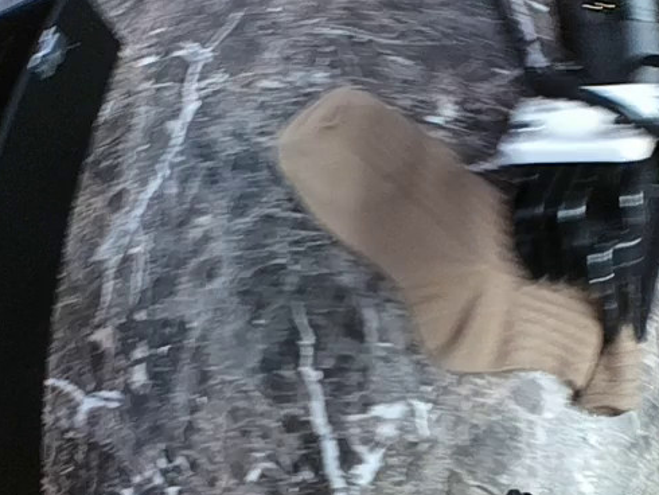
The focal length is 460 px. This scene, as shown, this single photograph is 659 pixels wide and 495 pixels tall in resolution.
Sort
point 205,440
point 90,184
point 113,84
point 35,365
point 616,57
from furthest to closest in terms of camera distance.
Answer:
point 113,84 > point 90,184 > point 35,365 > point 205,440 > point 616,57

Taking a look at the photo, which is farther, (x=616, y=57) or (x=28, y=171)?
(x=28, y=171)

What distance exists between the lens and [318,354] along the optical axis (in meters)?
0.218

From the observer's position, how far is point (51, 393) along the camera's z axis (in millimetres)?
240

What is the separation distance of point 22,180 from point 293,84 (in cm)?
17.3

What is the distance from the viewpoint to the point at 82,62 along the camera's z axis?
0.273m

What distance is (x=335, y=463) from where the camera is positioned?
0.657 ft

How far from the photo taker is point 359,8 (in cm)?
28.4

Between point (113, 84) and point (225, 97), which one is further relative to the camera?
point (113, 84)

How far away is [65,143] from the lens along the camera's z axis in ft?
0.869

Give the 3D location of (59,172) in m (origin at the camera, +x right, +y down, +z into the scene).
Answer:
(-0.174, -0.050, 0.262)

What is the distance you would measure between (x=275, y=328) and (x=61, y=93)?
20.6 cm

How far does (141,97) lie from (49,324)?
164 mm

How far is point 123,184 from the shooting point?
274mm

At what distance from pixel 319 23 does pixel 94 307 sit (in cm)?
23.0

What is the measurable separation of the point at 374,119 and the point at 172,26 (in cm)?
19.4

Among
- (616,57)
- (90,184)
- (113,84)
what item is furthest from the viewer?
(113,84)

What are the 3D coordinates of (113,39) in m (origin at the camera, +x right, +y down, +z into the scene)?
(-0.165, -0.160, 0.304)

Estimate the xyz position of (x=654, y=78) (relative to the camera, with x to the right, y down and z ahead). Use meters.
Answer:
(0.120, -0.066, 0.135)

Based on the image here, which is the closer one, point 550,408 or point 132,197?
point 550,408

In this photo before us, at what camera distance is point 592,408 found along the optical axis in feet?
0.598

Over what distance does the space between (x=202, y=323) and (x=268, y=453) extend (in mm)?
76

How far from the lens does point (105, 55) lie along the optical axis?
29.7cm
